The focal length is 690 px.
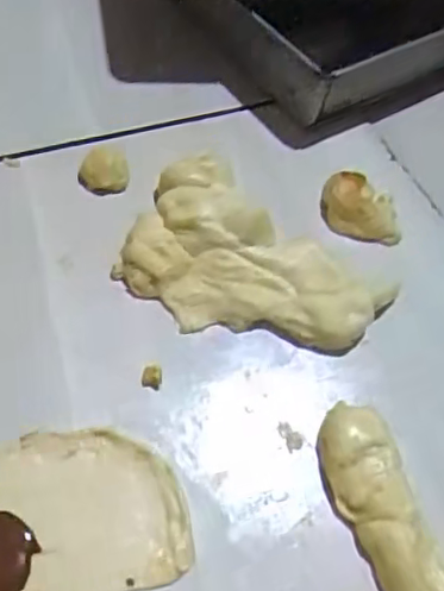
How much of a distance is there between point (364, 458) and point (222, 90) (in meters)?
0.331

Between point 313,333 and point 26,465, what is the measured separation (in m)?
0.190

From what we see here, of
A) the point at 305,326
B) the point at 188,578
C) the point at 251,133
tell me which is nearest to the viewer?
the point at 188,578

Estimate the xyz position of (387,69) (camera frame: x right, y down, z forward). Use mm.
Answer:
(139, -192, 577)

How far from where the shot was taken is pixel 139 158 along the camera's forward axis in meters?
0.530

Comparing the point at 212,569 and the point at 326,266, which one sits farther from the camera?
the point at 326,266

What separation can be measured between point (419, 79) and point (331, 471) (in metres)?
0.397

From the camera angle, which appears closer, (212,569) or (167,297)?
(212,569)

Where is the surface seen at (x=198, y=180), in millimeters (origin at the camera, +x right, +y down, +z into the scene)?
(-17, -83, 483)

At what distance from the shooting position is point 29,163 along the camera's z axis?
504mm

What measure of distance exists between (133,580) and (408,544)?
142 millimetres

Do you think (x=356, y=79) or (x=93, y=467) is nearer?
(x=93, y=467)

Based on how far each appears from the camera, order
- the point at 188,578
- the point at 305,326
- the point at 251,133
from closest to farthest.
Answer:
the point at 188,578 → the point at 305,326 → the point at 251,133

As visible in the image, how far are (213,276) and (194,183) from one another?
0.236ft

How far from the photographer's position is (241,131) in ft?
1.815

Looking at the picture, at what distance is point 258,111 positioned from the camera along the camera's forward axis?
1.849ft

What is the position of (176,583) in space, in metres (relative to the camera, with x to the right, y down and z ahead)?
(-0.024, 0.143, 0.364)

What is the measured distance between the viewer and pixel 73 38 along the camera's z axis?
64.9 centimetres

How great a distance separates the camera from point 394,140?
1.994 feet

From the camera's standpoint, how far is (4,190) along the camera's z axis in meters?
0.506

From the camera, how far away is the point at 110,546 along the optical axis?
36.8cm

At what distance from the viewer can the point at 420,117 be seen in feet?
1.980

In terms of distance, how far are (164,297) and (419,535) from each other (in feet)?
0.646
